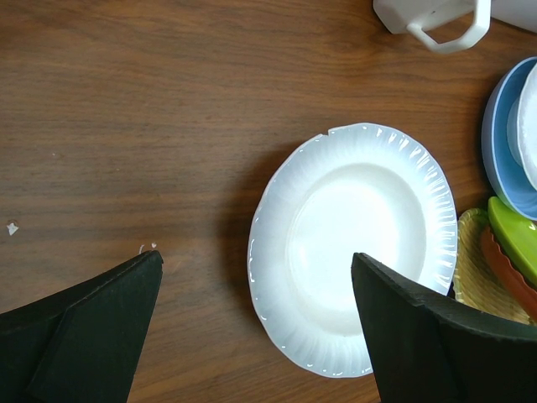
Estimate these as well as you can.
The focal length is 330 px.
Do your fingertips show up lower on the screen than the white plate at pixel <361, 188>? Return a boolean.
True
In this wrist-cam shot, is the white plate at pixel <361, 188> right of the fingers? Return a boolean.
True
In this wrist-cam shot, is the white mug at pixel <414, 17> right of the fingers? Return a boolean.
True
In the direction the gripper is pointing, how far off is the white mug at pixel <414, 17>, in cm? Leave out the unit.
22.9
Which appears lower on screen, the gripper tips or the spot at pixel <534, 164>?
The gripper tips
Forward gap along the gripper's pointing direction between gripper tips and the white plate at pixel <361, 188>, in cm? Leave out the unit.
12.5
